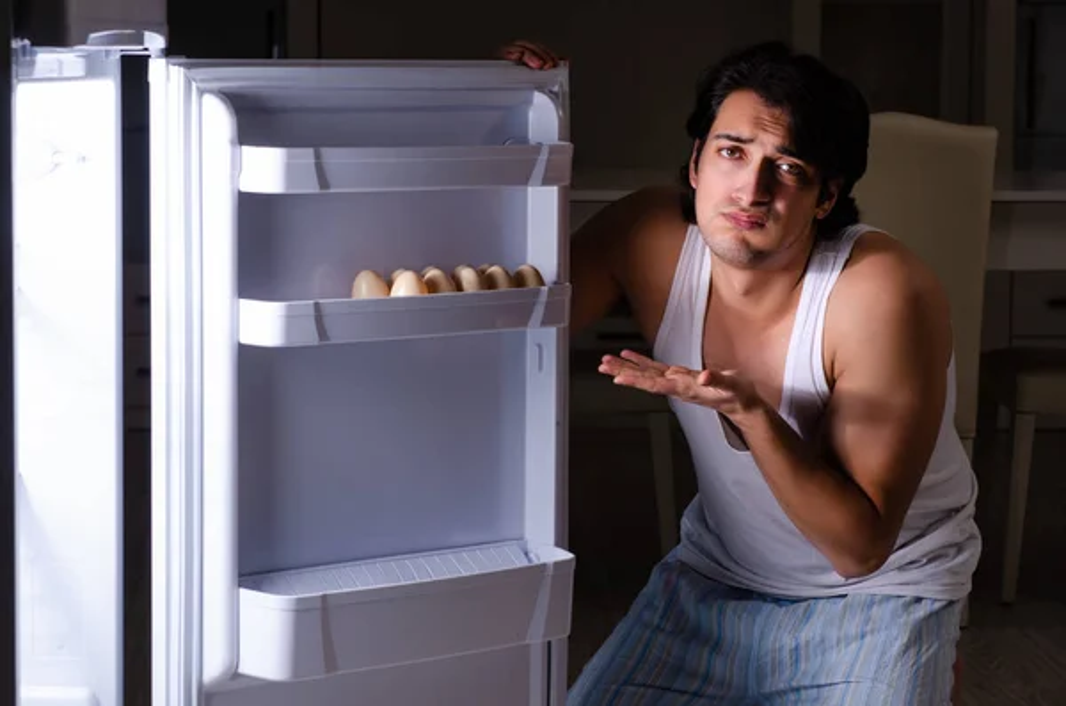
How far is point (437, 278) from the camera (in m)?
3.325
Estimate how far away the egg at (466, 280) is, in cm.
334.7
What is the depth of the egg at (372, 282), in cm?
329.8
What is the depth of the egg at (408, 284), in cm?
329.1
